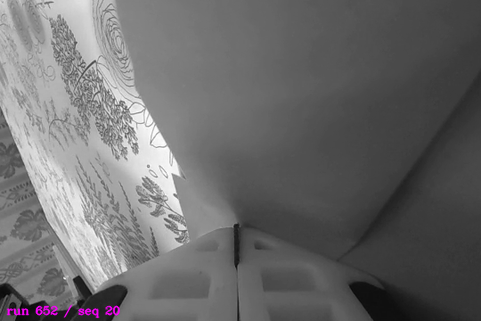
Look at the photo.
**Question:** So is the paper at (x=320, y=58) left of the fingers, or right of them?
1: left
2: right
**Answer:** 2: right

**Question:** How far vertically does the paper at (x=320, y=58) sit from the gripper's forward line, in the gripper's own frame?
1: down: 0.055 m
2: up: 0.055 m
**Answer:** 2: up: 0.055 m

